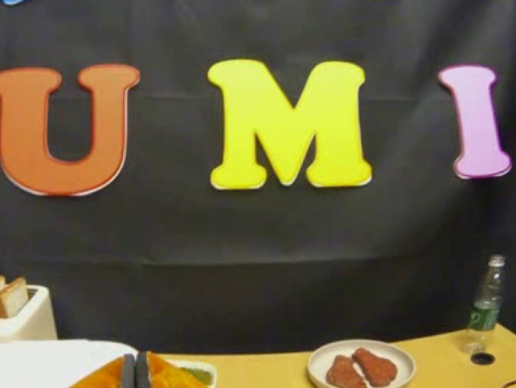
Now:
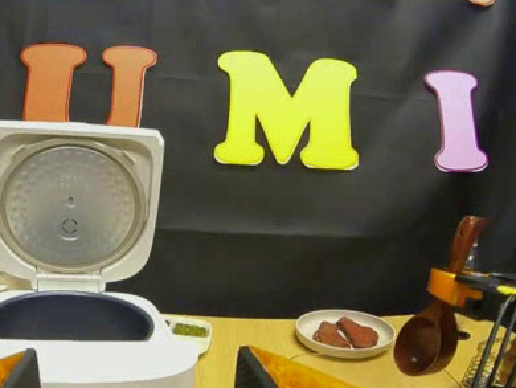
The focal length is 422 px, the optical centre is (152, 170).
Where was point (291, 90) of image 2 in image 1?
[293, 100]
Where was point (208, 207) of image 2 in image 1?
[208, 238]
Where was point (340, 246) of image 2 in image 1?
[356, 270]
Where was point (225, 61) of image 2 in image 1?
[216, 73]
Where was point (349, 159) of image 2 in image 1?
[362, 173]
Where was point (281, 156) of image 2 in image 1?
[285, 176]
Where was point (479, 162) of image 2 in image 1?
[502, 165]
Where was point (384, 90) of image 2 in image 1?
[395, 92]
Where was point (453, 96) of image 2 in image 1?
[470, 93]
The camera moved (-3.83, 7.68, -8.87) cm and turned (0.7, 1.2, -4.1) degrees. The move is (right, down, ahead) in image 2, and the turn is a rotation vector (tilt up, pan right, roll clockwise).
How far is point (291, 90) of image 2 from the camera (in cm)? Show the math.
Same point in image 1: (293, 100)
Lens distortion: too large to triangulate
Depth by eye ≈ 90.7 cm
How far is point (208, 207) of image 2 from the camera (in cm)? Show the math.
Same point in image 1: (208, 238)
Lens distortion: too large to triangulate
Depth by eye ≈ 90.8 cm
